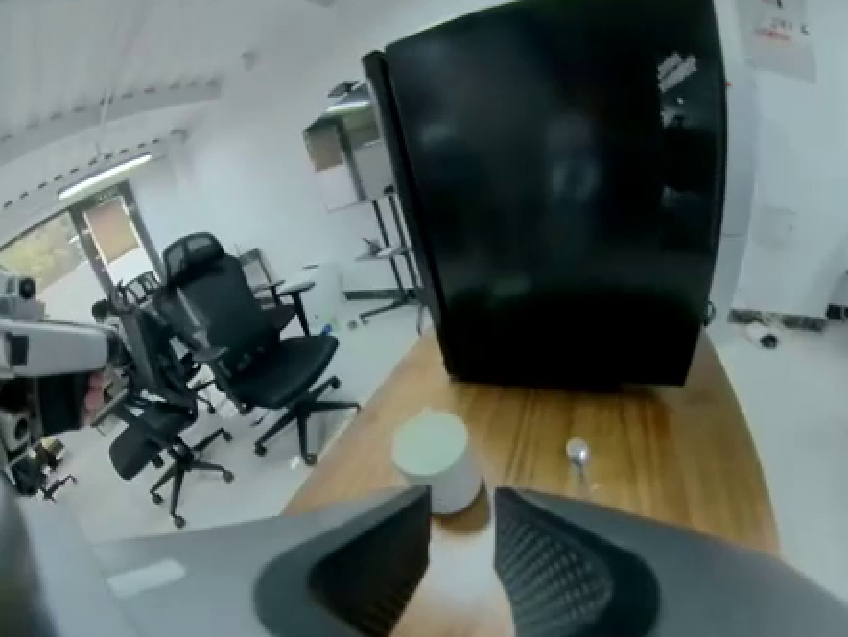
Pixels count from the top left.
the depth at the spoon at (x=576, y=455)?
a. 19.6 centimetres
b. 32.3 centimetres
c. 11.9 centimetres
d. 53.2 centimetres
b
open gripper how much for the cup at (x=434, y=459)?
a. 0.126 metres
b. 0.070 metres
b
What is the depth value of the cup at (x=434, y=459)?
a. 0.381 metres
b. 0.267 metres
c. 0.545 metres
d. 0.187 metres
b
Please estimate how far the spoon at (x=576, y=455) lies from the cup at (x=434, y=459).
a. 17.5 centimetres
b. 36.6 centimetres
a
